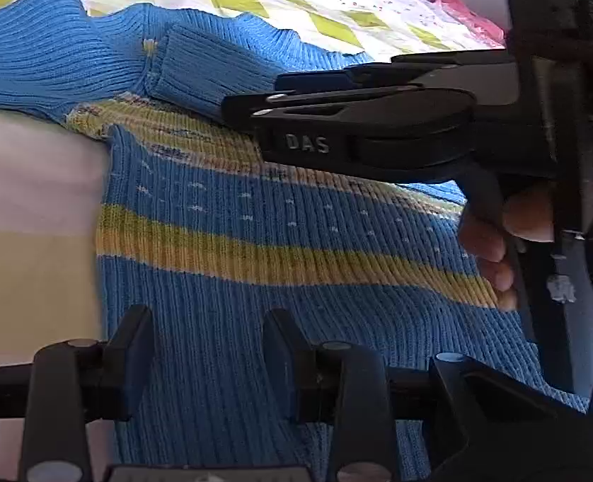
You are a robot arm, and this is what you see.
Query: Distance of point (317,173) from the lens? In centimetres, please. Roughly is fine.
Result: Somewhere near 27 cm.
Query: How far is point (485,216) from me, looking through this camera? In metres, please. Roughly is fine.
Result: It's about 0.20 m away.
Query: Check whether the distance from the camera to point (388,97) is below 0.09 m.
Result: Nope.
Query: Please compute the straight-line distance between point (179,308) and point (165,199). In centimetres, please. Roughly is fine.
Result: My estimate is 5 cm.
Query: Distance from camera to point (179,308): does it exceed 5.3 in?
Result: Yep.
